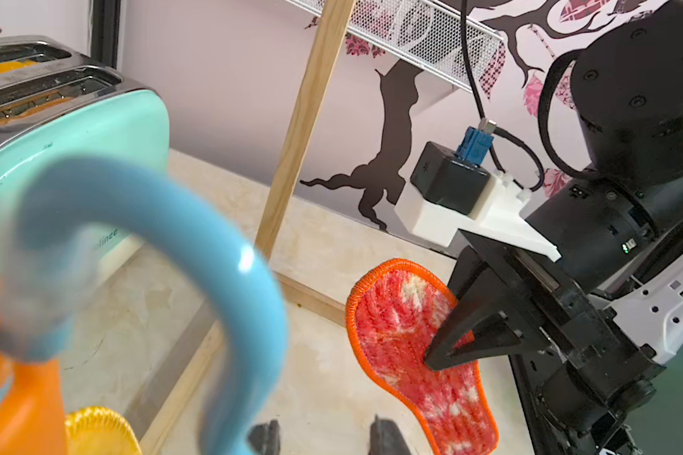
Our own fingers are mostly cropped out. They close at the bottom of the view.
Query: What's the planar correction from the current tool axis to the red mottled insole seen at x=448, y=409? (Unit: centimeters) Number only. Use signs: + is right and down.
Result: 9.5, 17.0
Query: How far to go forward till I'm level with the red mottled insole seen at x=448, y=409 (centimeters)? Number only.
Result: 14.8
